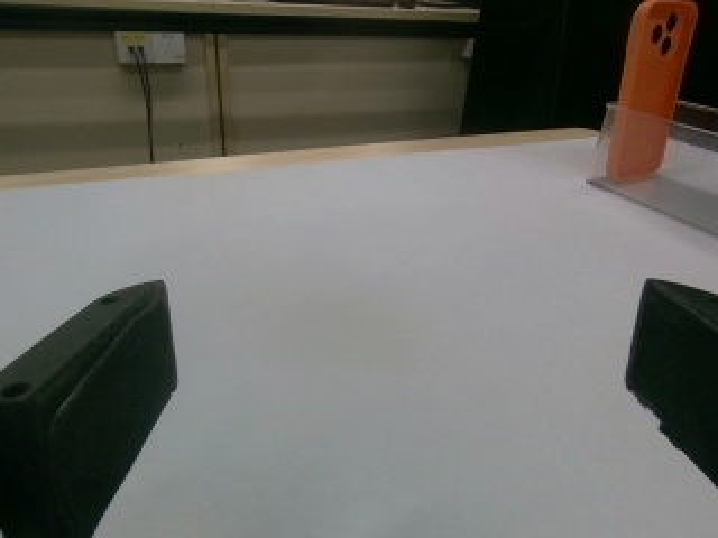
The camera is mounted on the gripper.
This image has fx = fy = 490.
Could you tell me how far apart the wall socket at x=151, y=45 and the point at x=698, y=440 really are in cm? Digits only.
147.7
Which one is more distant from the lens: the point at x=698, y=440 or the wall socket at x=151, y=45?
wall socket at x=151, y=45
Tell me how far into the scene the point at x=330, y=84 sits, measured from the camera. [cm] Digits only.
161.7
What's the straight distance from the point at x=346, y=144 over to the point at x=45, y=312 in cm? Digits only.
158.9
Does the camera see the point at x=519, y=353 from a shorter distance than the point at x=346, y=144? Yes or no?
yes
Could you estimate how far the point at x=45, y=312 is from the camera in cm? Digits only.
24.7
how far away is the point at x=194, y=308 from the camera in this shot
[cm] Digits only.
25.9
